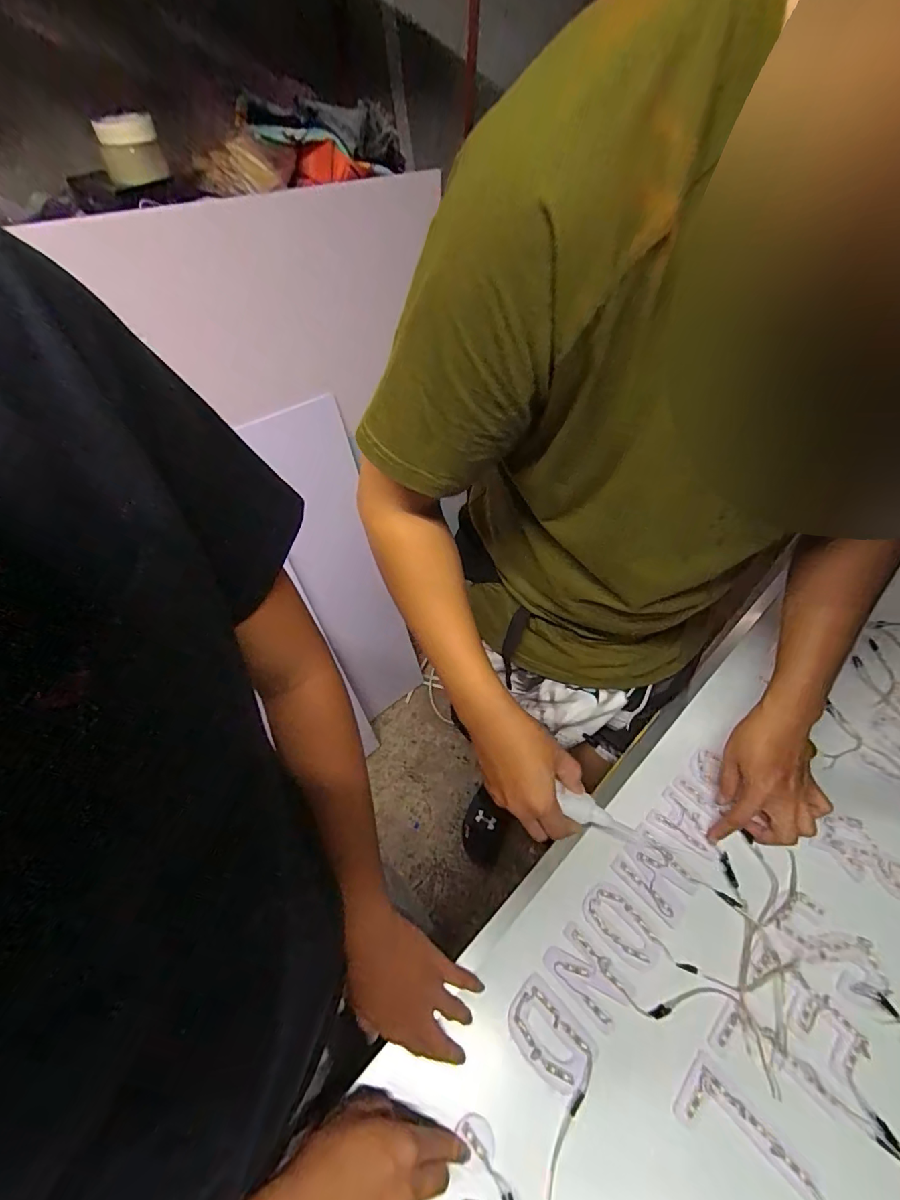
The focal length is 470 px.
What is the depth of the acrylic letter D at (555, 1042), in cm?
45.0
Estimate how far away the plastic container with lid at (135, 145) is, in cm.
82.7
